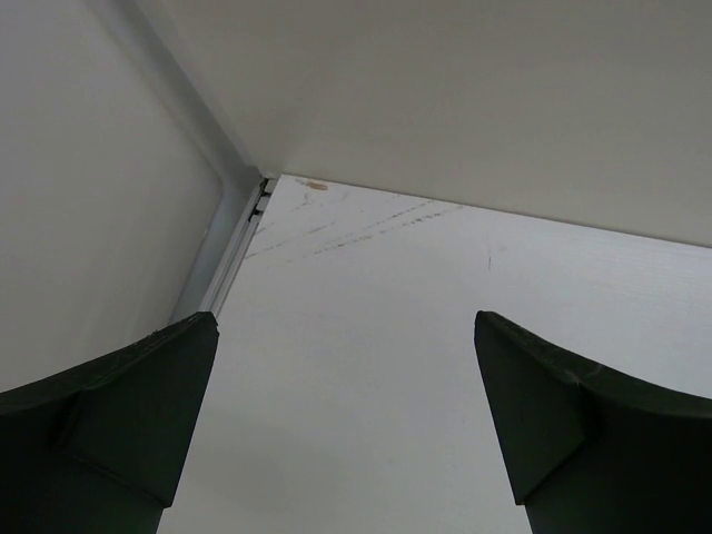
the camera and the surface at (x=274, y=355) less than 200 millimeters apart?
no
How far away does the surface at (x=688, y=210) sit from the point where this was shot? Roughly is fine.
~400 millimeters
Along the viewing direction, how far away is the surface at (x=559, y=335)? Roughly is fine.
~437 millimeters
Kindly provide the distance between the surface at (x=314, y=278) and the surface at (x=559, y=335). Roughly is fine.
~272 millimeters
